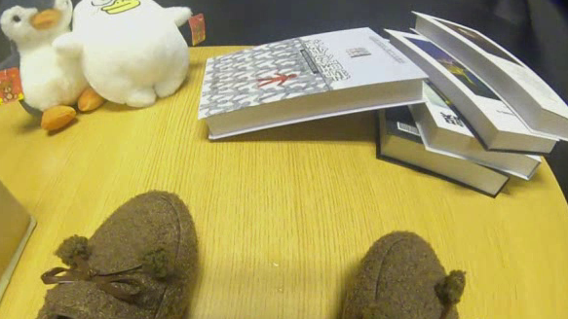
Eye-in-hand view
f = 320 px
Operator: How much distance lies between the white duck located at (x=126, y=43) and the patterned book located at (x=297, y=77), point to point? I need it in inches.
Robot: ~8.0 inches.
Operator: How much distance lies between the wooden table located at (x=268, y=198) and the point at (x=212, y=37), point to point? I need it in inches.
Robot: ~19.8 inches.
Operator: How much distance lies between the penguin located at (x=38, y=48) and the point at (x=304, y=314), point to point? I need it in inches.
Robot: ~17.5 inches.
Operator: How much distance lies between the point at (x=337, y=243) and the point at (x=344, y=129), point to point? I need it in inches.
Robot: ~6.9 inches.
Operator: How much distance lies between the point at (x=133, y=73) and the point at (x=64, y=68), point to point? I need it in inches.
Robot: ~3.7 inches.
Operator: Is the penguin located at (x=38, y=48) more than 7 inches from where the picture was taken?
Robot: Yes.
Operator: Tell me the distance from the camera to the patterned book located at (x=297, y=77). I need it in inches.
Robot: ~13.7 inches.
